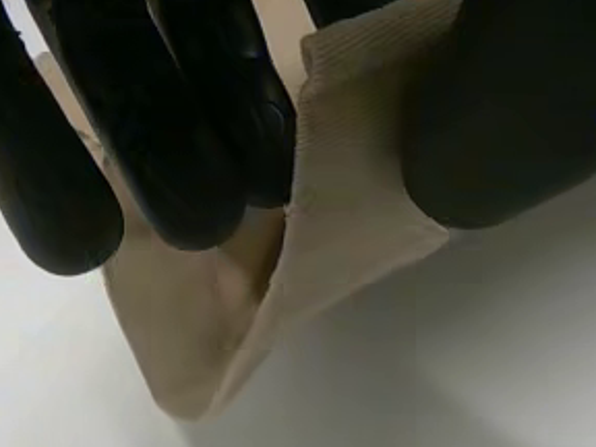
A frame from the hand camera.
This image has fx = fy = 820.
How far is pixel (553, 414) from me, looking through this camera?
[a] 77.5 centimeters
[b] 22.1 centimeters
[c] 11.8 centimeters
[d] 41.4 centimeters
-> [b] 22.1 centimeters
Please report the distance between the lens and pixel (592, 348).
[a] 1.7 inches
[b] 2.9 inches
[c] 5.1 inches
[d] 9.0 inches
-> [d] 9.0 inches
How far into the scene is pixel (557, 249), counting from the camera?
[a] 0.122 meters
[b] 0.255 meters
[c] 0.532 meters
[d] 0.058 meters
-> [b] 0.255 meters
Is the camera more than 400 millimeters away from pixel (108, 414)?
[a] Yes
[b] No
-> [b] No
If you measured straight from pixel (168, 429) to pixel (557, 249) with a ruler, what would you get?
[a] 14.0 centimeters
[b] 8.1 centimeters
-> [a] 14.0 centimeters
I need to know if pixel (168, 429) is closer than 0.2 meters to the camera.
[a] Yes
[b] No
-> [b] No
